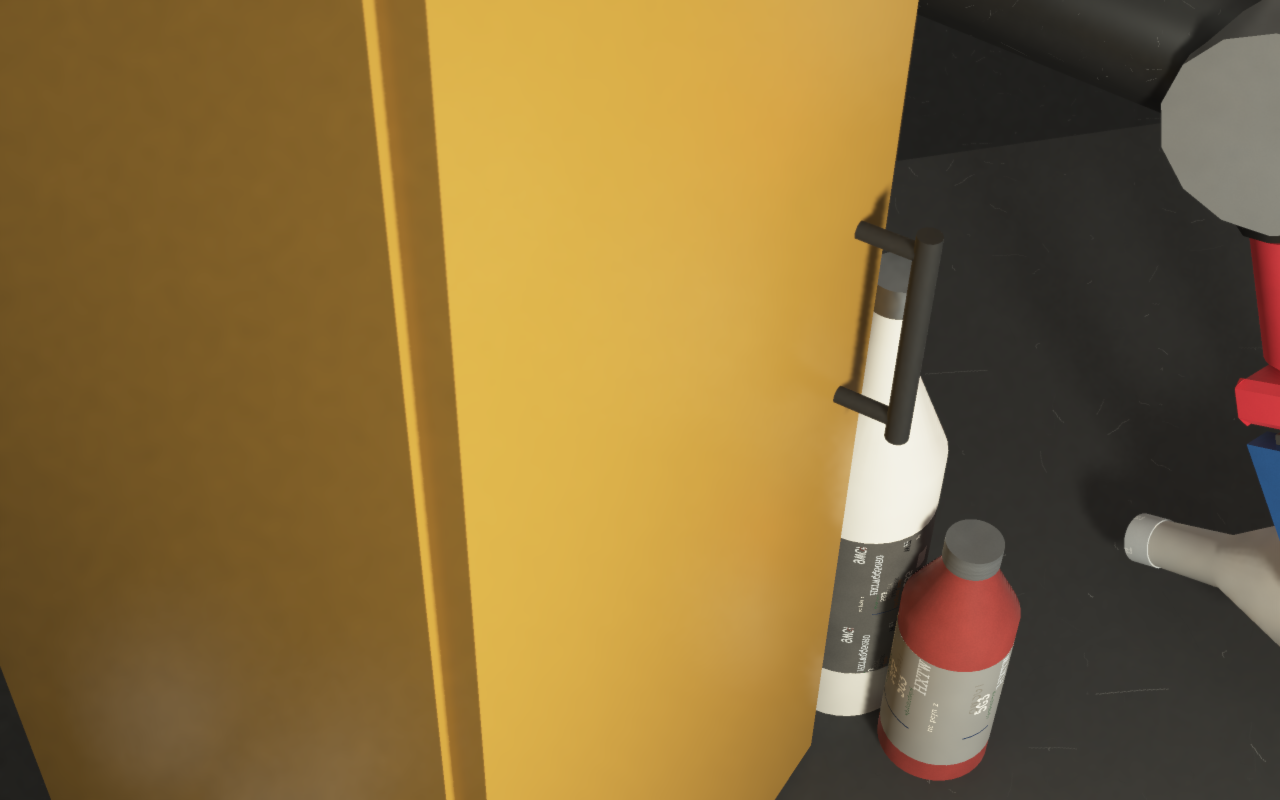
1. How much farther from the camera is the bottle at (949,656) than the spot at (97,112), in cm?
44.6 cm
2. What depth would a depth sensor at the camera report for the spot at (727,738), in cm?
84.5 cm
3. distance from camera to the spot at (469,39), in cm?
40.9 cm
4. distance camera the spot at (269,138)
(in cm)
44.1 cm
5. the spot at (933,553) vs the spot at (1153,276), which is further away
The spot at (1153,276)
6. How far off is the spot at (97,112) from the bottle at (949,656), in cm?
57.8 cm
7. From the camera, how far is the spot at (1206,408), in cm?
121.3 cm
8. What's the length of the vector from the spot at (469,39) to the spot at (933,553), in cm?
76.3 cm
